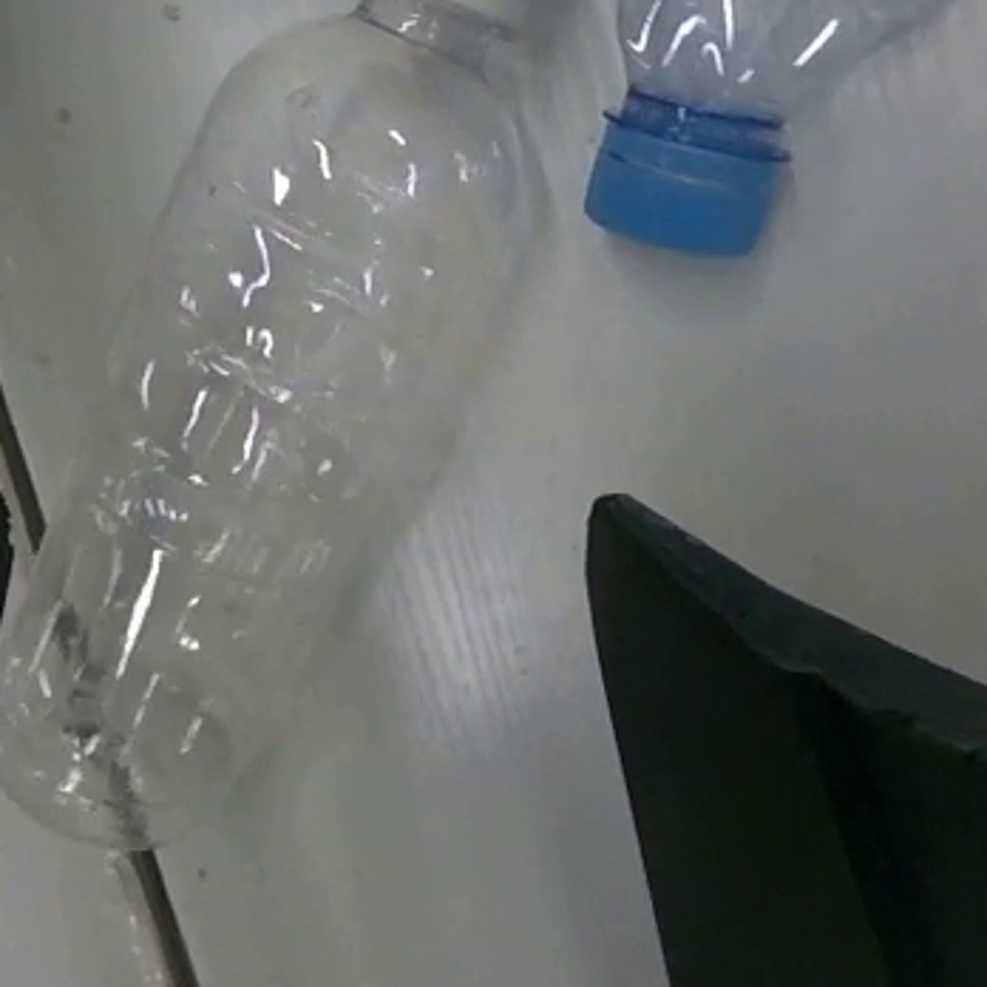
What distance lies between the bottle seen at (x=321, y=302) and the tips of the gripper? 108 mm
